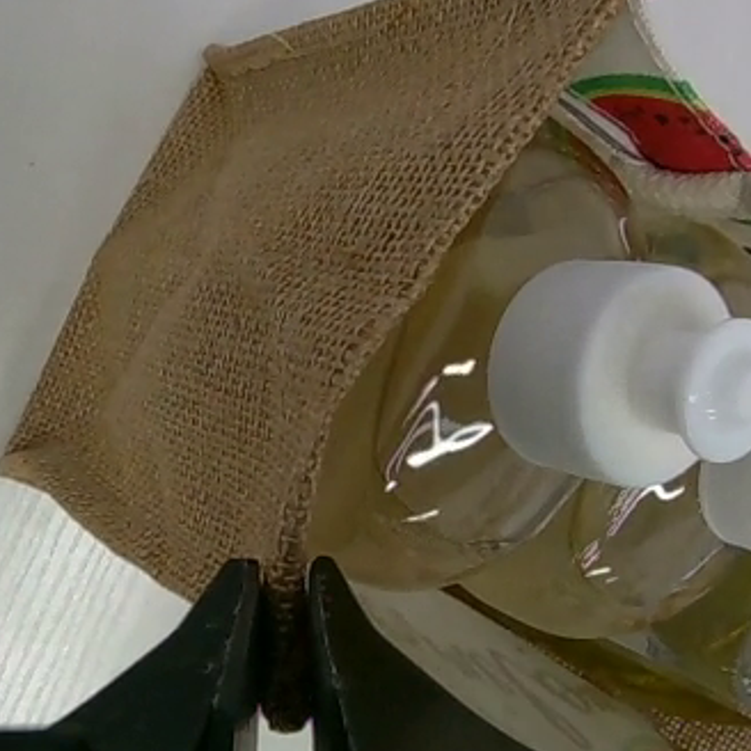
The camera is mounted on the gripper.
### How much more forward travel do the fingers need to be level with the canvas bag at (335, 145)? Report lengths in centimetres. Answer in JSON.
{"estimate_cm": 7.1}

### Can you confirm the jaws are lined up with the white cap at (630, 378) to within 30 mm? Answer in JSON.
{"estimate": false}

